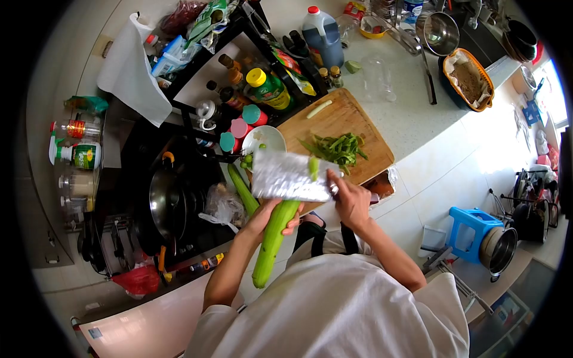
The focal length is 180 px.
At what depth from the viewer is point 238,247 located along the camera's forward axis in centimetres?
35.7

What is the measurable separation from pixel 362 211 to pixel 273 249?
202 millimetres

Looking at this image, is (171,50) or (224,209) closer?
(171,50)

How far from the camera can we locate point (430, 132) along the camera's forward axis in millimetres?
510

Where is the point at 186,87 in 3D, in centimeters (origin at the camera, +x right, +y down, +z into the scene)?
(-40.9, -33.0, 55.7)

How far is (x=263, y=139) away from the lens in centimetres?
66.9

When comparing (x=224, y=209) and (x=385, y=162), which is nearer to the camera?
(x=385, y=162)

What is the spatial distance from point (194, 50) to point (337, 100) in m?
0.479

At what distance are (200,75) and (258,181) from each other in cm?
51.9

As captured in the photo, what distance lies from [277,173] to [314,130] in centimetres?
32.4

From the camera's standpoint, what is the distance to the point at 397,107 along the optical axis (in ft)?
1.806

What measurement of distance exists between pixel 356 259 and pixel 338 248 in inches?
2.61

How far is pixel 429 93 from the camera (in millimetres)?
488

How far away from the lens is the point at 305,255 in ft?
1.494

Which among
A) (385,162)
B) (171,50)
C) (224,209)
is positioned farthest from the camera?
(224,209)

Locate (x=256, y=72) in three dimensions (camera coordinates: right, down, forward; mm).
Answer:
(-106, -283, 450)

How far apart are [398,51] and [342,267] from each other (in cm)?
79.2

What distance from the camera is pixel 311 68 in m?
0.488

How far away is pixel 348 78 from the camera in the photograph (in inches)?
23.70

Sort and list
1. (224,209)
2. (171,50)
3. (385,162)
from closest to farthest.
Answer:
(171,50), (385,162), (224,209)

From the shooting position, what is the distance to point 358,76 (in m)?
0.576

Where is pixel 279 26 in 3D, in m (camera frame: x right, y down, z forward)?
(-0.053, -0.541, 0.512)
